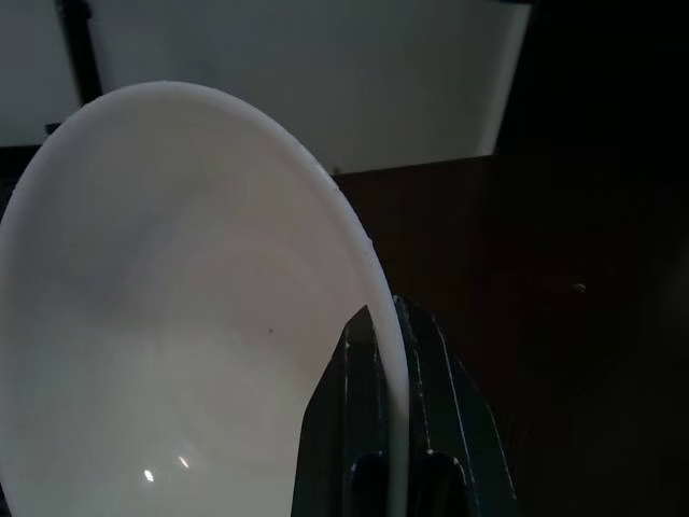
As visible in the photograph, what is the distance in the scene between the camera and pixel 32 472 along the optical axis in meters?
0.132

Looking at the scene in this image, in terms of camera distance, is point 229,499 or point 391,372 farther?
point 229,499

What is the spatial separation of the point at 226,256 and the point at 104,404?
6.7cm

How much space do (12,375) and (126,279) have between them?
0.043m

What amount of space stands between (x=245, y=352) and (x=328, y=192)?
0.075 metres

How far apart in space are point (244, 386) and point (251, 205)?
57mm

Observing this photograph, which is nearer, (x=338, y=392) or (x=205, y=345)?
(x=338, y=392)

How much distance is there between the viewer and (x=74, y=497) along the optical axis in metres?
0.135

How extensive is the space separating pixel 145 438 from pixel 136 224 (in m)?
0.070

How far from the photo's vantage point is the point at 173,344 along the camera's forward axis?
0.145 meters

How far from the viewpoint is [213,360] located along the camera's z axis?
0.458ft

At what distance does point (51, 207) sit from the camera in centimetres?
12.4

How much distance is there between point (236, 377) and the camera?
13.5 cm

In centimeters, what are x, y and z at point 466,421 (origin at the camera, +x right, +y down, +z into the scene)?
(1.8, 2.6, 6.8)

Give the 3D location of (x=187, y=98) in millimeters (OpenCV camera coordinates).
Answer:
(-34, -32, 89)

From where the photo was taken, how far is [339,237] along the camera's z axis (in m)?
0.078

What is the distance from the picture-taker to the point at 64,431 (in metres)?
0.138

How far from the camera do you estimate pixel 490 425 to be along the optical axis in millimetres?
68

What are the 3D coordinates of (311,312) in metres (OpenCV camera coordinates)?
(-0.010, 0.015, 0.114)

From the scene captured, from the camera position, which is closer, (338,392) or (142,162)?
(338,392)
